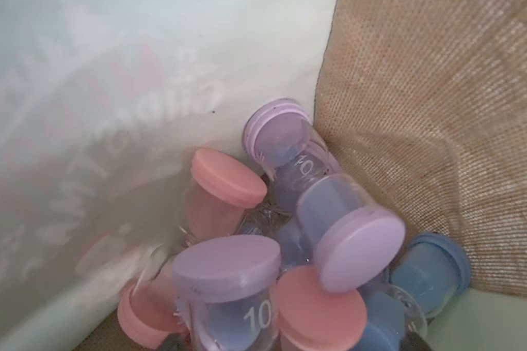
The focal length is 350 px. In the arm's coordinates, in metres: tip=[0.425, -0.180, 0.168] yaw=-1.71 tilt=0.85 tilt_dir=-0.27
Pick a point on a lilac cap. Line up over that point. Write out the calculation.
Lilac cap: at (224, 269)
Where the gripper would land: (253, 320)
Offset right in the image ≈ -0.012 m
Offset up in the image ≈ 0.018 m
Image right, in the arm's axes = (cos(yaw), sin(yaw)) = (cos(-1.71), sin(-1.71)) = (-0.139, -0.990)
Image up, in the arm's axes = (-sin(yaw), cos(yaw)) = (0.990, -0.139)
Move = offset right × image right + offset up × image up = -0.012 × (-0.139, -0.990) + 0.018 × (0.990, -0.139) = (0.019, 0.009) m
Target = tip + move = (0.425, -0.180) + (0.019, 0.009) = (0.444, -0.171) m
Length of the move = √(0.019² + 0.009²) = 0.021 m
Lined up before moving (within 0.02 m)? 0.021 ≥ 0.02, so no
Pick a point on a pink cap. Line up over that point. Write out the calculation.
Pink cap: at (221, 174)
Where the gripper would land: (253, 320)
Offset right in the image ≈ -0.014 m
Offset up in the image ≈ 0.058 m
Image right, in the arm's axes = (cos(yaw), sin(yaw)) = (cos(-1.71), sin(-1.71)) = (-0.139, -0.990)
Image up, in the arm's axes = (-sin(yaw), cos(yaw)) = (0.990, -0.139)
Move = offset right × image right + offset up × image up = -0.014 × (-0.139, -0.990) + 0.058 × (0.990, -0.139) = (0.059, 0.006) m
Target = tip + move = (0.425, -0.180) + (0.059, 0.006) = (0.484, -0.174) m
Length of the move = √(0.059² + 0.006²) = 0.059 m
Lined up before moving (within 0.02 m)? 0.059 ≥ 0.02, so no
